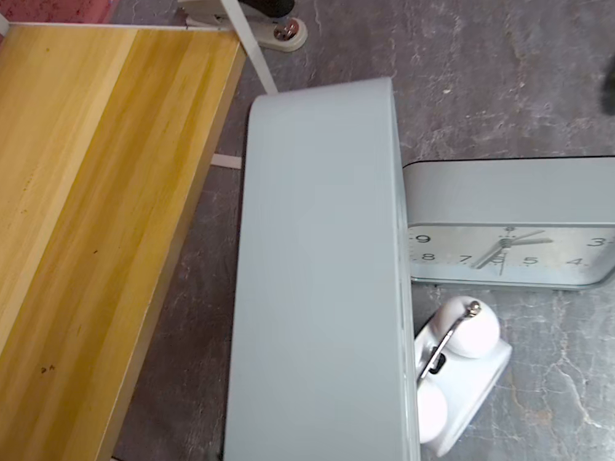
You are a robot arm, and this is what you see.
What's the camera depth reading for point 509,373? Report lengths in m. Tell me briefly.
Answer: Around 0.302 metres.
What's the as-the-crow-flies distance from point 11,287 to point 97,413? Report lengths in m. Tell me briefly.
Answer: Looks like 0.092 metres.
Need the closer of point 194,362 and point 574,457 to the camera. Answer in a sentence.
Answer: Point 574,457 is the nearer one.
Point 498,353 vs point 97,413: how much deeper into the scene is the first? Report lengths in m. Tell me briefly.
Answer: Looks like 0.039 metres.
